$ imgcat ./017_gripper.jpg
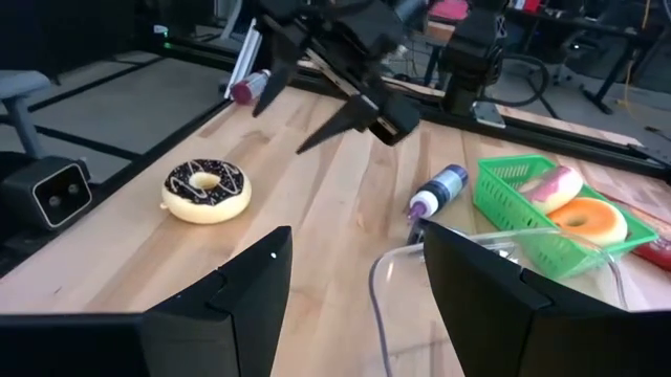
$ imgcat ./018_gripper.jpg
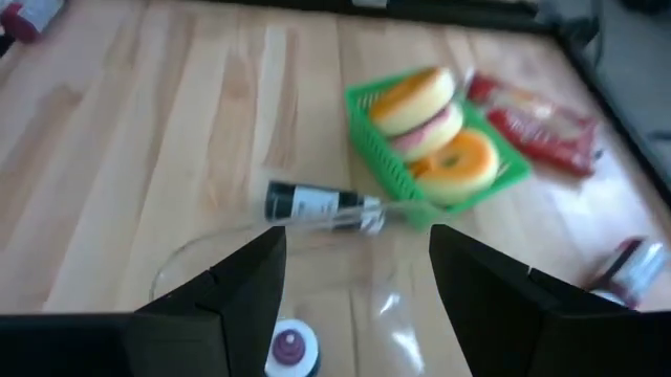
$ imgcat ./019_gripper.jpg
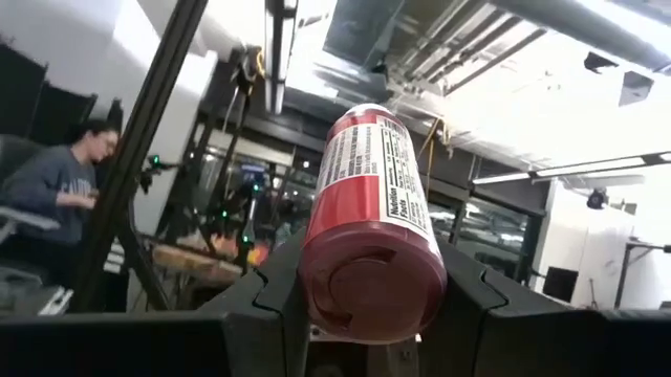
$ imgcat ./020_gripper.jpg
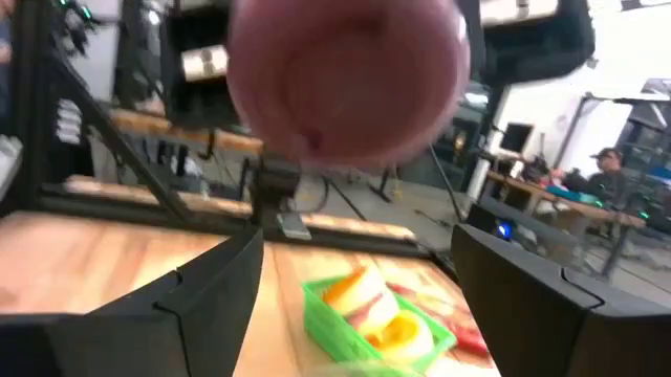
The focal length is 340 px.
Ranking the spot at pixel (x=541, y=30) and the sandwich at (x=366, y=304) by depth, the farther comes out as the sandwich at (x=366, y=304).
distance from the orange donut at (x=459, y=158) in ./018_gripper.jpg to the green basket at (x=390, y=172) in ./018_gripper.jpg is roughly 6 centimetres
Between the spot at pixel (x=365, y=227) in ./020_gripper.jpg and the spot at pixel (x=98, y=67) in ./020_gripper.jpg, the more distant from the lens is the spot at pixel (x=98, y=67) in ./020_gripper.jpg.
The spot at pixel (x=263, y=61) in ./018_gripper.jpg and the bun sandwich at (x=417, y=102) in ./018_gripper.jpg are 22 centimetres apart.
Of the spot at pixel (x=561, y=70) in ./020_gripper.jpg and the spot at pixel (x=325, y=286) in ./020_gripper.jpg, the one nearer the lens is the spot at pixel (x=561, y=70) in ./020_gripper.jpg.
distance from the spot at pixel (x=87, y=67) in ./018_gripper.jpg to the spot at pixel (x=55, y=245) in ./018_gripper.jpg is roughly 22 centimetres
